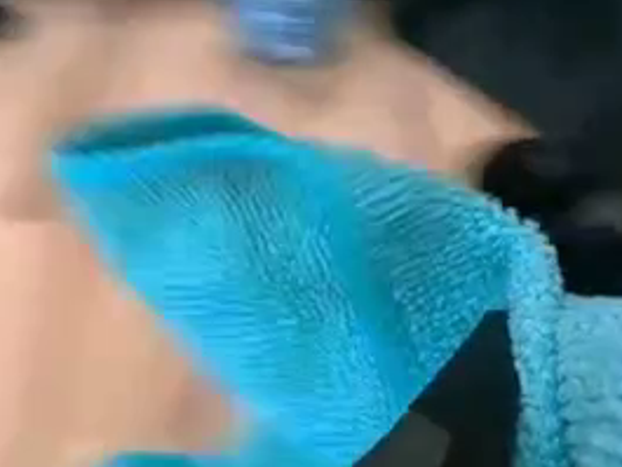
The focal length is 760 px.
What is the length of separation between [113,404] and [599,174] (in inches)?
6.88

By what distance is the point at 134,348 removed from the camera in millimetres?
260

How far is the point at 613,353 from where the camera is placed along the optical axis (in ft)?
0.25

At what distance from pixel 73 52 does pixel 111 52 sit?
1.7 centimetres

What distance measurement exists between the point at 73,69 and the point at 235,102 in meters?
0.08

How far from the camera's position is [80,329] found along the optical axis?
0.877 ft

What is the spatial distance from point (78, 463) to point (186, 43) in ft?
0.80

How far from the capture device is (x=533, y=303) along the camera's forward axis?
0.09 m

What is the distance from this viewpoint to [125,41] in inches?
16.20

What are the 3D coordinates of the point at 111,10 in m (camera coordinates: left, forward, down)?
(0.105, 0.438, -0.121)

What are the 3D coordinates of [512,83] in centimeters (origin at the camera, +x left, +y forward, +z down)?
(-3.5, 12.8, -2.6)

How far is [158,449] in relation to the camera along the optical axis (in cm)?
23.1

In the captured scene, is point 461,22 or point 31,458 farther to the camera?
point 31,458

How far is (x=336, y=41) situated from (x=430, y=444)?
0.37 meters

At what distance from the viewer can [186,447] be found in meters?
0.23

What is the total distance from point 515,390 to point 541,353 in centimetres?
1.1

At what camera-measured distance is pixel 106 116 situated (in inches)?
14.22

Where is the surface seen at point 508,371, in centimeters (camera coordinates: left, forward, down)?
(-2.1, 8.0, 1.5)

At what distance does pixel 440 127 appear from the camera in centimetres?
35.4
